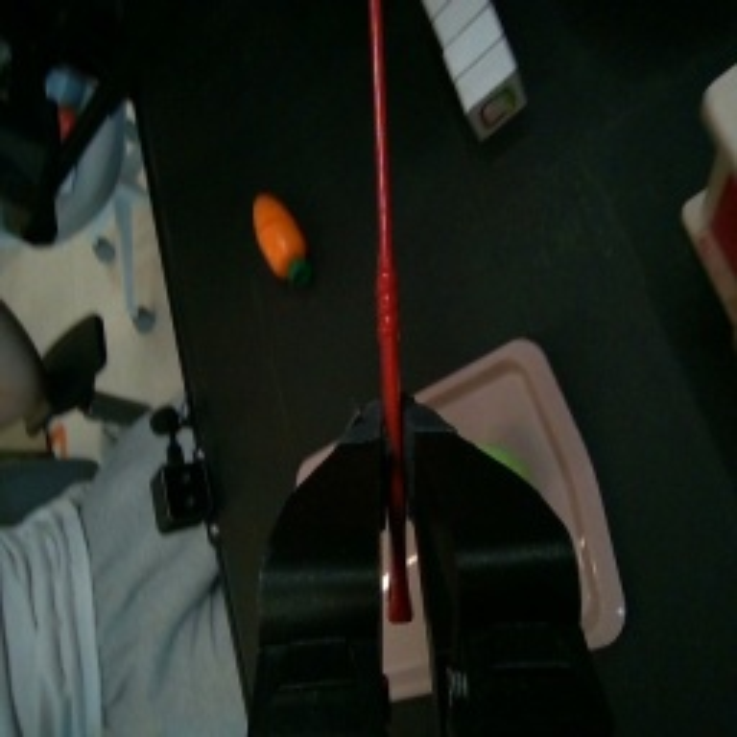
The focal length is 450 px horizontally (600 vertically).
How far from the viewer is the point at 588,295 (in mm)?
293

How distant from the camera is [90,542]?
693 mm

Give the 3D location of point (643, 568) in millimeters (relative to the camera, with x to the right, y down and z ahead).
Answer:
(161, 90, 265)

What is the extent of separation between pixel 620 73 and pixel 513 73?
71 millimetres

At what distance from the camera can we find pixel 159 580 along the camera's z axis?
2.067ft

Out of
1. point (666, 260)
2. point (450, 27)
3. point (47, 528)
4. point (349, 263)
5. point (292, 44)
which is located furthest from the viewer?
point (47, 528)

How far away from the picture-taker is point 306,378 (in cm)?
40.1

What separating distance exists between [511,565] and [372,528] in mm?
23

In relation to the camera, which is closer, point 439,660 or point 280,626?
point 280,626

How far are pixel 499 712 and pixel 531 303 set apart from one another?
0.27 m

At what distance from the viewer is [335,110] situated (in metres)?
0.41

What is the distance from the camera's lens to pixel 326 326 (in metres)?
0.40

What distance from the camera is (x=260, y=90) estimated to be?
0.47m

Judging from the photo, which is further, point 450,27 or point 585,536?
point 450,27

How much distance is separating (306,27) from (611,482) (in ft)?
1.33

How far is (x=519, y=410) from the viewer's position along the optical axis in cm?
30.5

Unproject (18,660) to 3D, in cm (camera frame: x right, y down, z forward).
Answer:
(-47.3, 29.7, 60.3)

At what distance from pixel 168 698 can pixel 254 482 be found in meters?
0.35

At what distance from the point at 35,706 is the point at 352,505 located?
0.75 metres

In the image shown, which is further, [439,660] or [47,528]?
[47,528]

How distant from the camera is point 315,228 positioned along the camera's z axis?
0.41 metres

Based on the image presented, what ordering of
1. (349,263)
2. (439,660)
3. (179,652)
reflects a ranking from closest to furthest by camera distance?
(439,660), (349,263), (179,652)

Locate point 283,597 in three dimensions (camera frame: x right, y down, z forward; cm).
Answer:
(-1.4, 2.7, 7.1)
